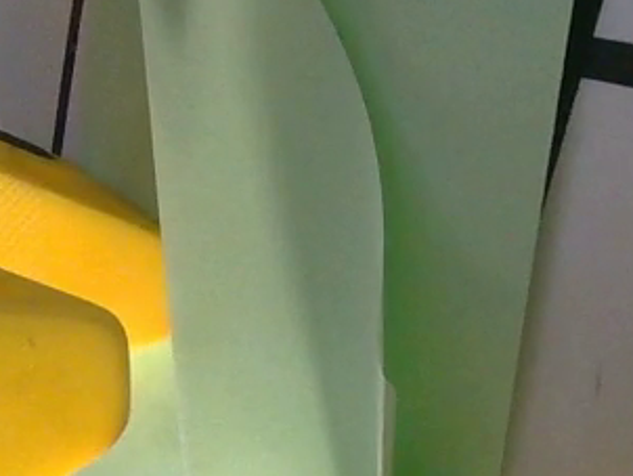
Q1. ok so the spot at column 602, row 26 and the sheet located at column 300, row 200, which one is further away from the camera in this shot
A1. sheet located at column 300, row 200

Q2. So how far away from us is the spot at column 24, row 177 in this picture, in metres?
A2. 0.125

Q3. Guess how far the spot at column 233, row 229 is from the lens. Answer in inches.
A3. 4.3

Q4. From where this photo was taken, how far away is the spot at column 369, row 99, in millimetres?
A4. 101

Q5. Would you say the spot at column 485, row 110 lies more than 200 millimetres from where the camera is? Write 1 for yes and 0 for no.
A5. 0

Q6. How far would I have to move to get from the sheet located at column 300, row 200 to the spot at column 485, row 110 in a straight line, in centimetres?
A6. 2.5

